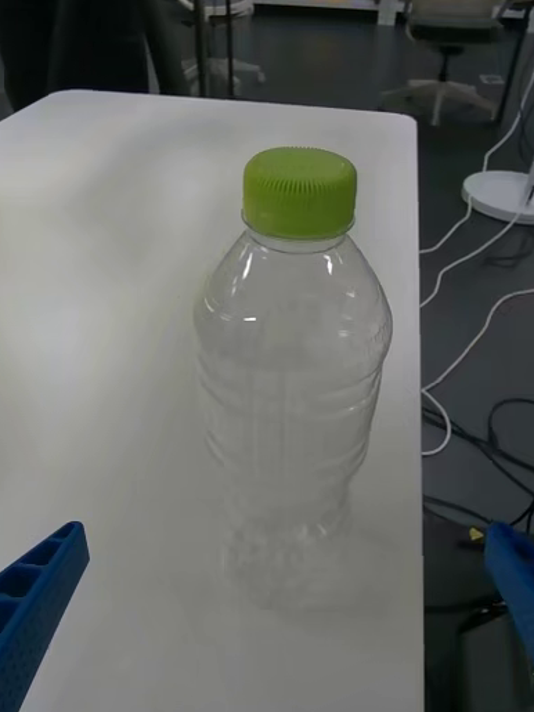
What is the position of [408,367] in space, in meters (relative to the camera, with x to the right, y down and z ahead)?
(0.104, 0.008, 0.397)

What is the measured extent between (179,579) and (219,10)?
3.573 metres

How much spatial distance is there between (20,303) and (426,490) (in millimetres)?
980

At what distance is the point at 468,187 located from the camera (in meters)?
2.346

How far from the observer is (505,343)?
5.224 ft

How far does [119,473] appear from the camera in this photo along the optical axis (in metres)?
0.323

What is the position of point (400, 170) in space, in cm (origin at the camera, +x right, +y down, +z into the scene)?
(16.8, -23.3, 68.7)

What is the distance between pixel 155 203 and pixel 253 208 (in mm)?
492

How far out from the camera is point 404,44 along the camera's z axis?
4.877 meters

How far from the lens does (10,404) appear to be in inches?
14.52

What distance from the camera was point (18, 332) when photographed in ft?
1.410

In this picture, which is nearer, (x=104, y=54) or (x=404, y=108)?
(x=104, y=54)

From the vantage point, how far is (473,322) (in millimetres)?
1677

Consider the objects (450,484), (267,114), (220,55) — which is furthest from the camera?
(220,55)

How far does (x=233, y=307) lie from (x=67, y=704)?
0.192m

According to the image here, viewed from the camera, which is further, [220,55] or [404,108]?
[220,55]

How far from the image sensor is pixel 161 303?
0.461 m

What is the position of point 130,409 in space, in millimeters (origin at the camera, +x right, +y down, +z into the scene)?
(-91, 36, 365)

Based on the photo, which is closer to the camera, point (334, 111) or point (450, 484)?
point (334, 111)

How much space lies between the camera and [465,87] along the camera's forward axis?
10.870 ft

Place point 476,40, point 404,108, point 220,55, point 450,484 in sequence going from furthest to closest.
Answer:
point 220,55, point 404,108, point 476,40, point 450,484

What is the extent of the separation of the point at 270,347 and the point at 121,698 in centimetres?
17.8

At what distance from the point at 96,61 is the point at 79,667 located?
1530 mm
